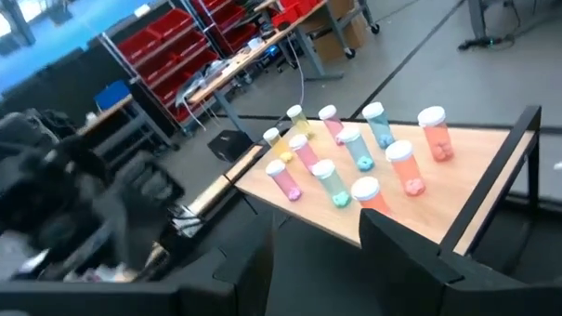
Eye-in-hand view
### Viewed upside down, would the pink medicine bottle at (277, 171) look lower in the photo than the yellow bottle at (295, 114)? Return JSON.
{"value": "no"}

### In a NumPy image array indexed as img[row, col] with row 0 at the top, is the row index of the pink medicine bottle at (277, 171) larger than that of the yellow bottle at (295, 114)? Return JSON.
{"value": "yes"}

